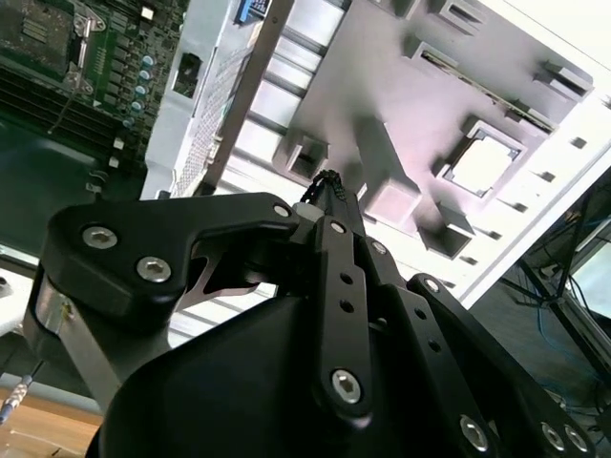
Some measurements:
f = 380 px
From where this photo was taken, how far away is the surface at (542, 259)?
[A] 137 cm
[B] 231 cm
[A]
Which of the surface at (48, 265) and the surface at (312, 63) is the camera farther from?
[A] the surface at (312, 63)
[B] the surface at (48, 265)
[A]
80 cm — is the surface at (540, 268) closer than that to the camera?
[A] No
[B] Yes
[A]
